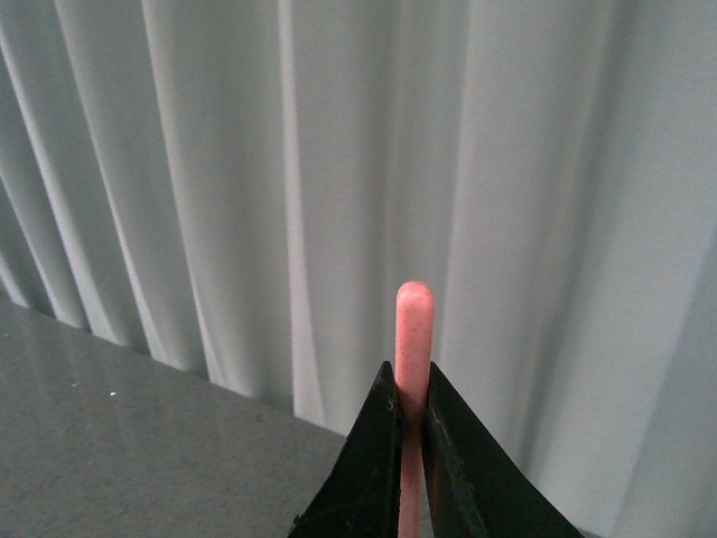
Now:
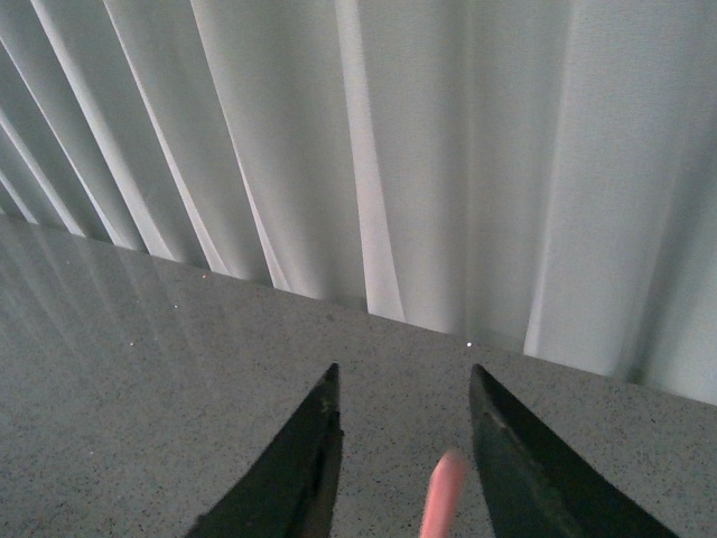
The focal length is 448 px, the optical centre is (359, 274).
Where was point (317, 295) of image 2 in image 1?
[250, 393]
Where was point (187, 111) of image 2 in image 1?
[149, 224]
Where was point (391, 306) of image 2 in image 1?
[314, 411]
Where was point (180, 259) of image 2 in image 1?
[123, 343]
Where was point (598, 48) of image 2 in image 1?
[470, 251]
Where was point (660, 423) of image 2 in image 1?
out of view
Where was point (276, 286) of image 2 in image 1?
[212, 380]
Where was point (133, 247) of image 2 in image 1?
[77, 324]
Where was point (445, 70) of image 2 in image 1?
[366, 235]
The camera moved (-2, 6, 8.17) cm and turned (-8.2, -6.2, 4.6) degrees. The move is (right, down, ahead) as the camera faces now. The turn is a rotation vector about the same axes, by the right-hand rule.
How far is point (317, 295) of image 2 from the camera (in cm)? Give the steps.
Match in image 1: (250, 393)
Lens distortion: small
With the camera's turn undone = (250, 393) rotated by (8.2, 6.2, -4.6) degrees = (309, 331)
Disparity in y = 331 - 295 = 36 px
Pixels from centre = 331 - 274 = 57 px
Depth = (focal length * move down - pixels from centre * move ahead) / disparity = (448 * 6 - 57 * 8.17) / 36 = (2688 - 465.69) / 36 = 2222.31 / 36 = 61.7 cm
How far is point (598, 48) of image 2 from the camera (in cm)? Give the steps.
Match in image 1: (470, 251)
Lens distortion: small
With the camera's turn undone = (470, 251) rotated by (8.2, 6.2, -4.6) degrees = (521, 172)
Disparity in y = 172 - 48 = 124 px
Pixels from centre = 172 - 274 = -102 px
Depth = (focal length * move down - pixels from centre * move ahead) / disparity = (448 * 6 - (-102) * 8.17) / 124 = (2688 - (-833.34)) / 124 = 3521.34 / 124 = 28.4 cm
